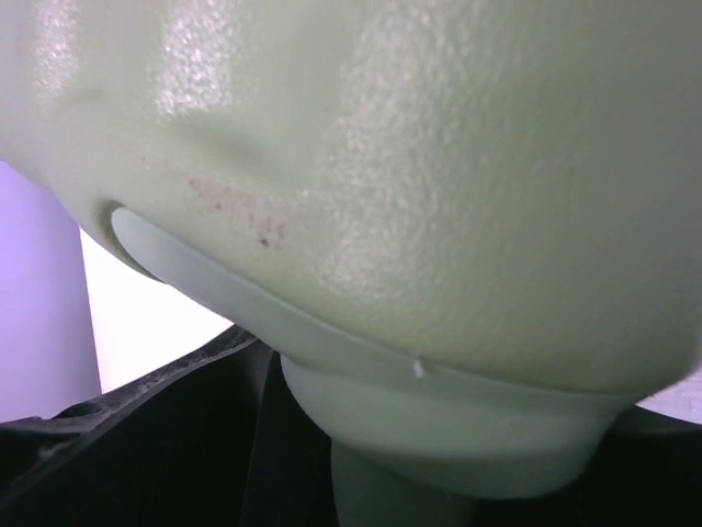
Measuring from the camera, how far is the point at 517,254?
6.0cm

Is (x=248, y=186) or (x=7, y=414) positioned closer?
(x=248, y=186)

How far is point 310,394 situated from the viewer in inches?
2.95

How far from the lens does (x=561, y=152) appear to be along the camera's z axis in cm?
5.7

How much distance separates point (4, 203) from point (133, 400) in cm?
67.0

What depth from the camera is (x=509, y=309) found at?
61mm

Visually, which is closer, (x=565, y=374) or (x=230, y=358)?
(x=565, y=374)

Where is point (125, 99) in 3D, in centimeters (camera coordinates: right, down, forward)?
(-3.5, -2.6, 7.6)

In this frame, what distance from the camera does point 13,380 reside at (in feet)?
2.04

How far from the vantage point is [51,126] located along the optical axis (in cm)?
8.6

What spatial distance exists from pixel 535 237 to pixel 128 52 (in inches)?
2.60

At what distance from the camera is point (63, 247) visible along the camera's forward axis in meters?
0.66

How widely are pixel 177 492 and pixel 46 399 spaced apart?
700 mm

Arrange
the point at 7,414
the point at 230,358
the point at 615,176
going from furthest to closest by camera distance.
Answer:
1. the point at 7,414
2. the point at 230,358
3. the point at 615,176

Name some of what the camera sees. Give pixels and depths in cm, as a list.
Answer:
- green shell (439,165): 6.0 cm

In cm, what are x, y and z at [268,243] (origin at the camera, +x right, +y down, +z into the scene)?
(-1.2, -0.3, 7.0)

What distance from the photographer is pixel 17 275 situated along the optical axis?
2.040 feet
